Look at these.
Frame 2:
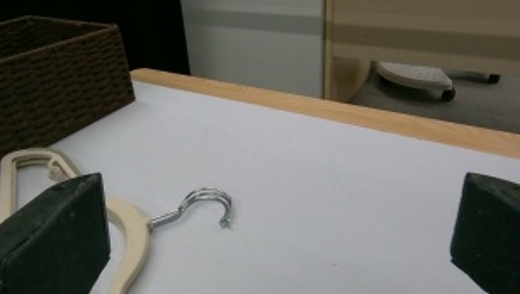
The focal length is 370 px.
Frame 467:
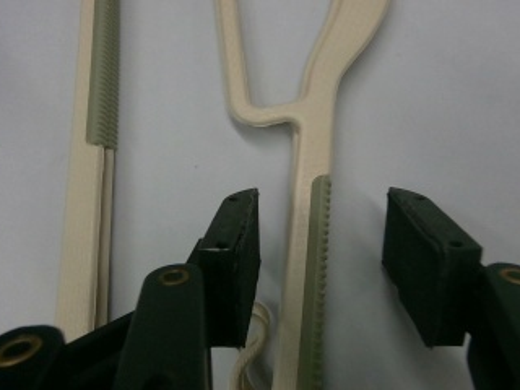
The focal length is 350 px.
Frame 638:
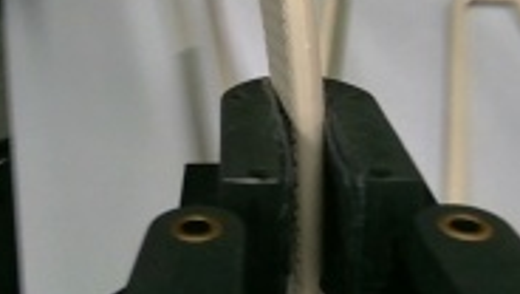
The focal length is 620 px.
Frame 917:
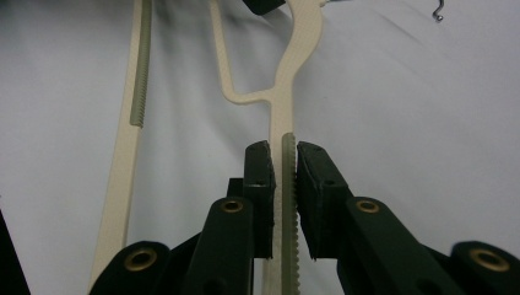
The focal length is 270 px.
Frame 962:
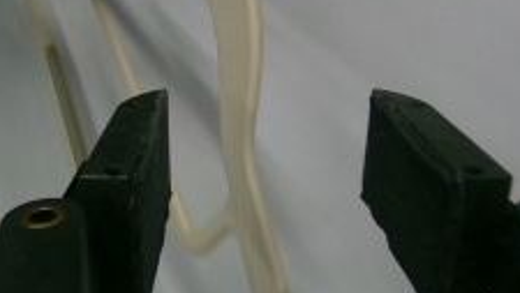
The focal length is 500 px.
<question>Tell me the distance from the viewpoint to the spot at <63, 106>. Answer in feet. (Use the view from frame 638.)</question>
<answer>approximately 0.9ft</answer>
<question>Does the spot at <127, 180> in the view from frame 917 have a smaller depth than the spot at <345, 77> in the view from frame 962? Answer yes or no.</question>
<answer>yes</answer>
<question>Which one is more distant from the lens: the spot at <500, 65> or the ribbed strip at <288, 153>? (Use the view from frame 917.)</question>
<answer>the spot at <500, 65></answer>
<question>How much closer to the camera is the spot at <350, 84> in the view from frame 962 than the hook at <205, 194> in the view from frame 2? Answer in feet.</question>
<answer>0.5ft</answer>
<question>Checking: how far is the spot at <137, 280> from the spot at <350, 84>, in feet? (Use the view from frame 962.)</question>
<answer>approximately 0.6ft</answer>
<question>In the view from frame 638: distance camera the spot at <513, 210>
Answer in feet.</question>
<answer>approximately 0.7ft</answer>
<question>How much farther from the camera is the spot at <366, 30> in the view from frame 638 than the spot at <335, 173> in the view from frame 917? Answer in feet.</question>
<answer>0.6ft</answer>
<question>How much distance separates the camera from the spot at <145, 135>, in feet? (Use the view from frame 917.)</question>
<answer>approximately 0.6ft</answer>
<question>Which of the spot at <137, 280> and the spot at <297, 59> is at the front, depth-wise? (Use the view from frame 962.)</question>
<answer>the spot at <137, 280></answer>
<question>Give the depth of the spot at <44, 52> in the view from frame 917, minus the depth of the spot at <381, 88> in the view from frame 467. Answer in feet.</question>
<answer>0.2ft</answer>
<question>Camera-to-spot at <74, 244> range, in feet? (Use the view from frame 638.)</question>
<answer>approximately 0.8ft</answer>
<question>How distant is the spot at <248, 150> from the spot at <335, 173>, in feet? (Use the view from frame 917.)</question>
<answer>approximately 0.1ft</answer>
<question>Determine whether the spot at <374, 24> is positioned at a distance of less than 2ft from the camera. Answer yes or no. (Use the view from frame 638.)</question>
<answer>yes</answer>
